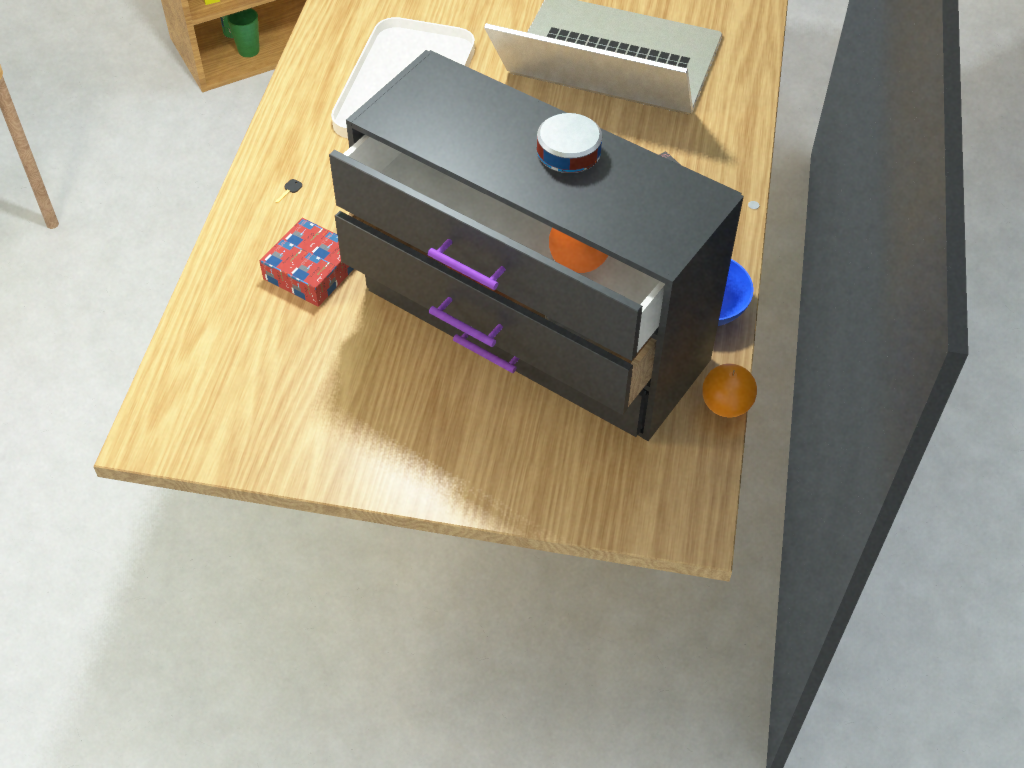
range the box located at (306, 262) to the spot at pixel (746, 328) ... 2.2 ft
deeper object, the can located at (569, 143) vs the box located at (306, 262) ... The box
the spot at pixel (768, 383) compared to the laptop located at (608, 65), nearer ... The laptop located at (608, 65)
camera depth of the spot at pixel (457, 123) ... 5.8 ft
the spot at pixel (636, 425) camera depth ... 6.1 ft
camera depth of the spot at pixel (376, 55) ... 7.8 ft
